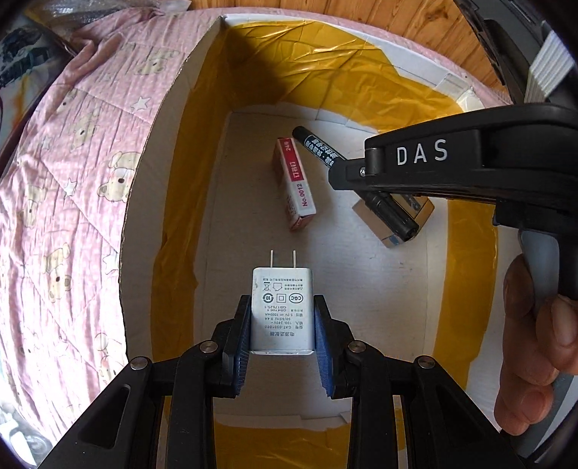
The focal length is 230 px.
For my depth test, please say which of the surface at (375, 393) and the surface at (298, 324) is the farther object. the surface at (298, 324)
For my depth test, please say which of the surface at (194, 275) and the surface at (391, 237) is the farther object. the surface at (391, 237)
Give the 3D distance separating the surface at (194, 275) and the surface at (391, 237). 16.5 centimetres
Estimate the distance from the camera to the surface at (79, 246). 16.7 centimetres
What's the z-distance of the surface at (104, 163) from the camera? 18.9 centimetres
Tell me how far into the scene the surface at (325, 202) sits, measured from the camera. 21.1 centimetres
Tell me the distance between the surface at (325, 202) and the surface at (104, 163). 23.8 centimetres
